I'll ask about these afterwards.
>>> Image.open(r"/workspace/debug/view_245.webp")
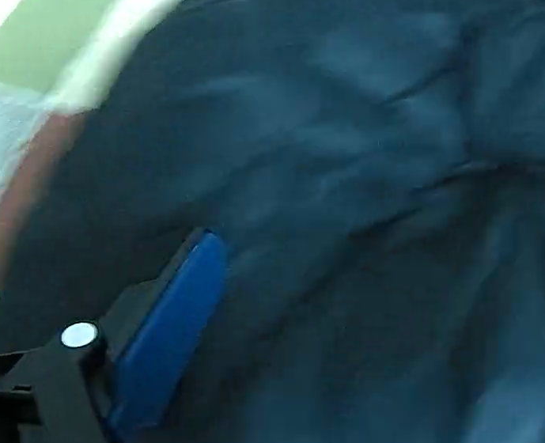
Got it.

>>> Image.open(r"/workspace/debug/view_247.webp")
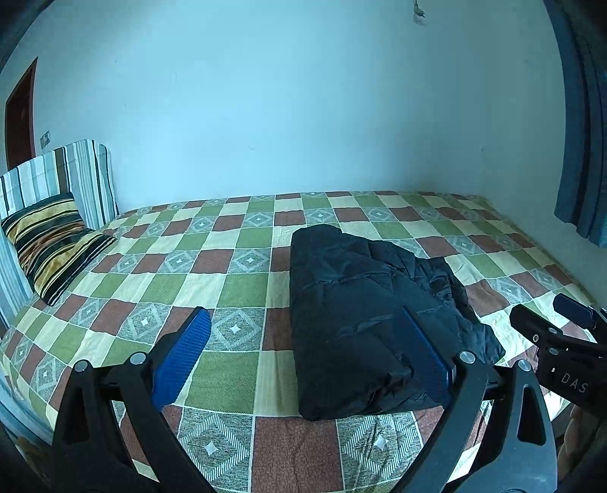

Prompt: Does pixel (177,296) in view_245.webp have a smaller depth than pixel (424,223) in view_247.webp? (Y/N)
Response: Y

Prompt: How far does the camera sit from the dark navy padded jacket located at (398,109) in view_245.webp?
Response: approx. 7.0 inches

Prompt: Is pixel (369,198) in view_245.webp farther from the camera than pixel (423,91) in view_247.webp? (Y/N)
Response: N

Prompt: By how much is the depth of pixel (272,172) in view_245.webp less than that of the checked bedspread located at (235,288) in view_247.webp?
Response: 11.6 inches

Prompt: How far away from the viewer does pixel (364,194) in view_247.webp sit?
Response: approx. 35.5 inches

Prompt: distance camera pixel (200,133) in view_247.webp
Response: approx. 32.9 inches

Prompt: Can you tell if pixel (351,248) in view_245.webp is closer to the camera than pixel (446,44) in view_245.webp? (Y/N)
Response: Y

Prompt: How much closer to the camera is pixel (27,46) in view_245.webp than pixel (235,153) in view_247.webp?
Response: 24.3 inches

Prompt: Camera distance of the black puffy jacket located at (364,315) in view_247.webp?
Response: approx. 10.3 inches

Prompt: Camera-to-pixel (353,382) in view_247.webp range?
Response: approx. 7.6 inches

